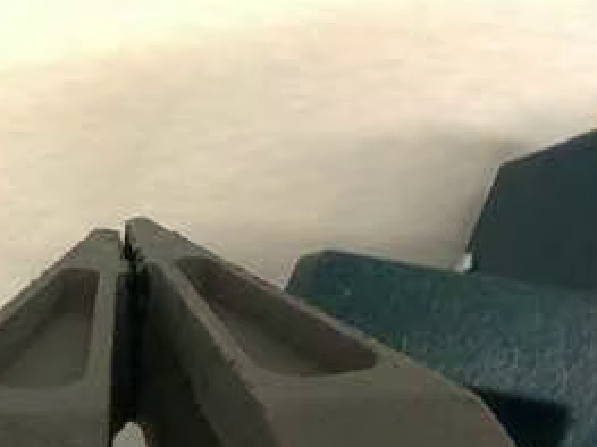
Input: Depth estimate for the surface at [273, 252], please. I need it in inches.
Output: Looking through the camera, the surface at [273, 252] is about 8.4 inches away.
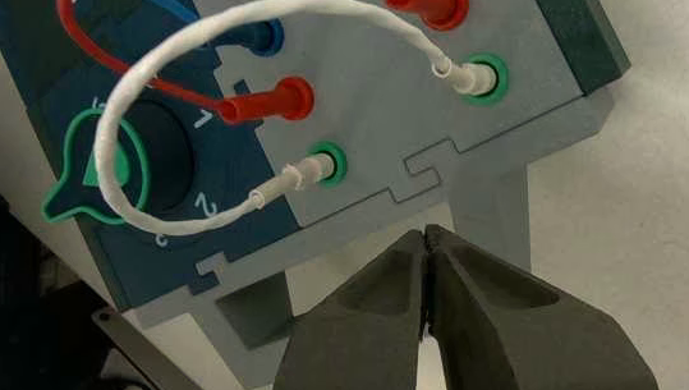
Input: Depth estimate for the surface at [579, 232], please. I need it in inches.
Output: Looking through the camera, the surface at [579, 232] is about 8.6 inches away.
